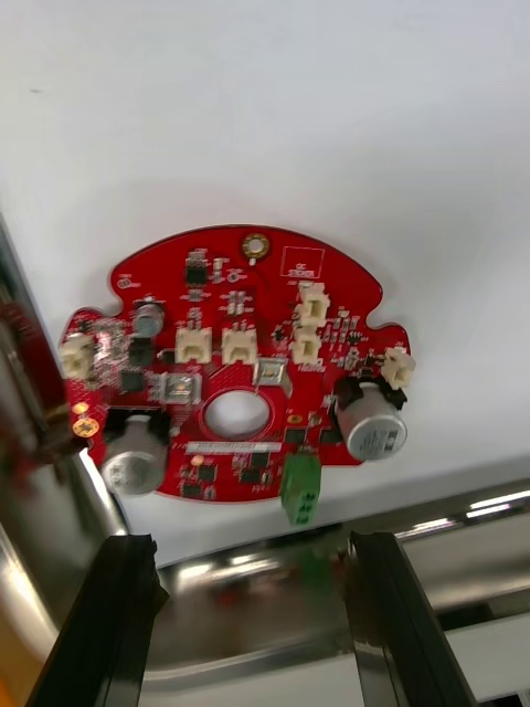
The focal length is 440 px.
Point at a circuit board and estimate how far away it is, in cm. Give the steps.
Position in the image: (284, 320)
Edges: (67, 387), (407, 339)
Size in pixels = √((407 - 67)² + (387 - 339)²) = 343 px
Real size ≈ 9.1 cm
Distance from the camera = focal length × real size / size in pixels = 440 × 9.1 / 343 = 11.7 cm
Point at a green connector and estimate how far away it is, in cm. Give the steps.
Position in the image: (300, 482)
Edges: (297, 524), (303, 454)
Size in pixels = √((303 - 297)² + (524 - 454)²) = 70 px
Real size ≈ 2.1 cm
Distance from the camera = focal length × real size / size in pixels = 440 × 2.1 / 70 = 13.2 cm
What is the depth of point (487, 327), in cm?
13.0
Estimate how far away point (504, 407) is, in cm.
14.0
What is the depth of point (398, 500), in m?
0.150
